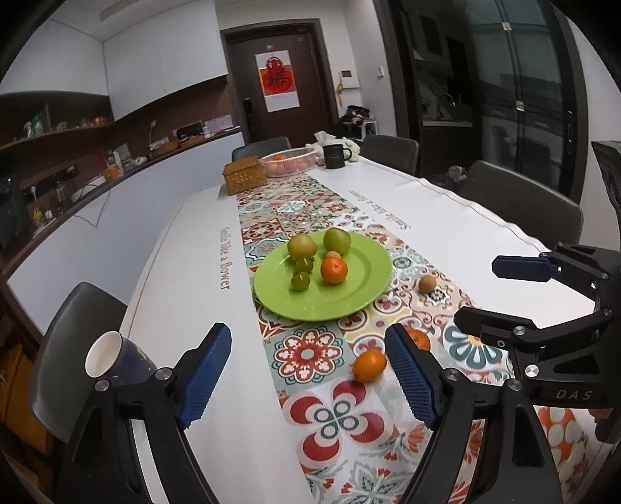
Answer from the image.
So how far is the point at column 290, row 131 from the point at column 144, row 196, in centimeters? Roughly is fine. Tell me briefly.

Straight line: 154 centimeters.

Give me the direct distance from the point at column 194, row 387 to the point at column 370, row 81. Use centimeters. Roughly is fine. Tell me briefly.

It's about 247 centimeters.

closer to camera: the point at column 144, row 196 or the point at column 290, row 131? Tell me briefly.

The point at column 144, row 196 is in front.

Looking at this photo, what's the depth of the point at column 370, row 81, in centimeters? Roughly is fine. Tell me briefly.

Depth: 169 centimeters.

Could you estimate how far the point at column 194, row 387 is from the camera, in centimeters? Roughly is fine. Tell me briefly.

About 7 centimeters.

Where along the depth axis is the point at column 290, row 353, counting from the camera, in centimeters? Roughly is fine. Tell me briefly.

The point at column 290, row 353 sits about 28 centimeters away.

